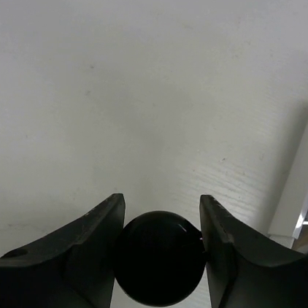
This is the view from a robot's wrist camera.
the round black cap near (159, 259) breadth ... 1.5 in
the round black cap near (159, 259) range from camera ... 4.6 in
